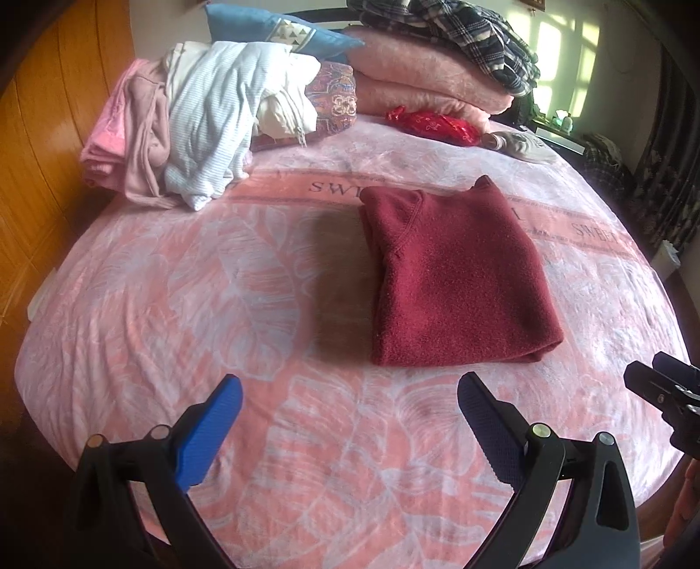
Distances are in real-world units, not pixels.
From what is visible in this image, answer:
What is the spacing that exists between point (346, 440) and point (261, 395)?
3.86 inches

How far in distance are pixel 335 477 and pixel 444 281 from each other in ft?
0.76

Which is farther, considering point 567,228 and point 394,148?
point 394,148

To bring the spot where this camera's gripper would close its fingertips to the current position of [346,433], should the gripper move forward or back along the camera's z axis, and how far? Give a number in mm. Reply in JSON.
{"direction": "forward", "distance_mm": 103}

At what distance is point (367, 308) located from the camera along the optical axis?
316 millimetres

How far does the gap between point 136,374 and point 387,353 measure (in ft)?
1.05

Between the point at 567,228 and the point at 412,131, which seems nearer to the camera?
the point at 567,228

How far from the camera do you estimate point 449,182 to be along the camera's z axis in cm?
50.7

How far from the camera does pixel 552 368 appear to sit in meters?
0.26

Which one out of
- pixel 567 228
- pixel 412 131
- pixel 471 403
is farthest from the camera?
pixel 412 131

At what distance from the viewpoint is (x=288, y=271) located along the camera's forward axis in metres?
0.35

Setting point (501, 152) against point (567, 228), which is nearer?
point (567, 228)

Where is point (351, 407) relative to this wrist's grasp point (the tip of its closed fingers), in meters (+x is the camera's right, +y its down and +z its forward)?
(0.003, 0.073, 0.119)

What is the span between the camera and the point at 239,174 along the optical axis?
0.51 m

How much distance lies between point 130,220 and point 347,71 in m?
0.69

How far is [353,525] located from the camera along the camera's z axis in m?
0.18

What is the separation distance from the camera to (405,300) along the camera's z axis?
0.26 meters

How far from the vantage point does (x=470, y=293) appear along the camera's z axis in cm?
27.5

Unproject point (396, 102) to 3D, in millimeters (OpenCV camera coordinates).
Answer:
(158, -648, 716)

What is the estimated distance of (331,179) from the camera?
499 millimetres

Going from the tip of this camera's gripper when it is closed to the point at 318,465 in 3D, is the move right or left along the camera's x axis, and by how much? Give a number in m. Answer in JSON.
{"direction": "left", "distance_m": 0.028}

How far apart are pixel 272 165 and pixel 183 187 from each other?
0.702ft

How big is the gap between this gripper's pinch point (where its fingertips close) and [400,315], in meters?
0.13

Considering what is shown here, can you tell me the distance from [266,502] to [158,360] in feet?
0.71

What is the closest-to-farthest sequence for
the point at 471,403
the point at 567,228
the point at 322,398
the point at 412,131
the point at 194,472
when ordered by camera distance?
the point at 194,472 < the point at 471,403 < the point at 322,398 < the point at 567,228 < the point at 412,131

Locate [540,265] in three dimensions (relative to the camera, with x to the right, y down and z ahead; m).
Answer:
(0.237, -0.039, 0.271)

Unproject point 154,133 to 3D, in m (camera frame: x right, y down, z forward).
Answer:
(-0.443, -0.373, 0.404)
